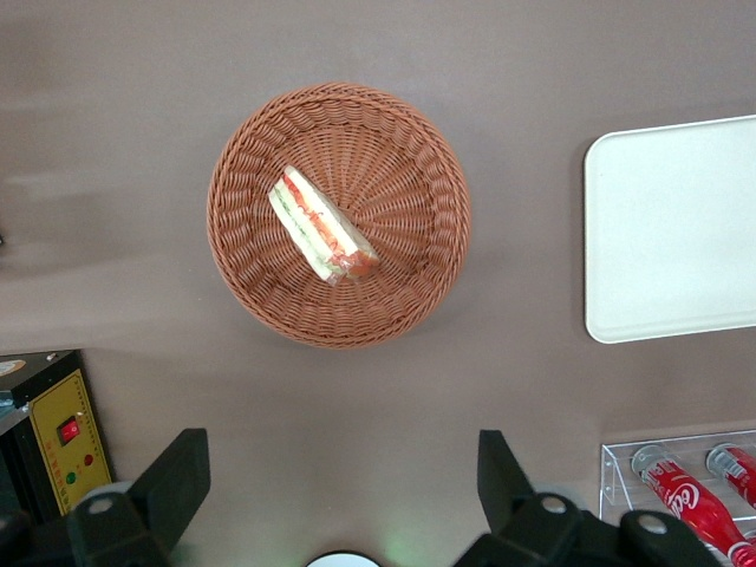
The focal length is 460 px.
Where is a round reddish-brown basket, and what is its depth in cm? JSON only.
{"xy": [406, 289], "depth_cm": 56.0}
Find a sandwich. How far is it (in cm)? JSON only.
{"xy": [321, 226], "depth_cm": 46.3}
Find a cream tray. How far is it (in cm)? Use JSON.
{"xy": [673, 230], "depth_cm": 57.0}
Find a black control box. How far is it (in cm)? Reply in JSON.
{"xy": [52, 431], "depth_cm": 52.9}
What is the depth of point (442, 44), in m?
0.513
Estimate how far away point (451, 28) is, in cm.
50.9
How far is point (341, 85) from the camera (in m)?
0.468
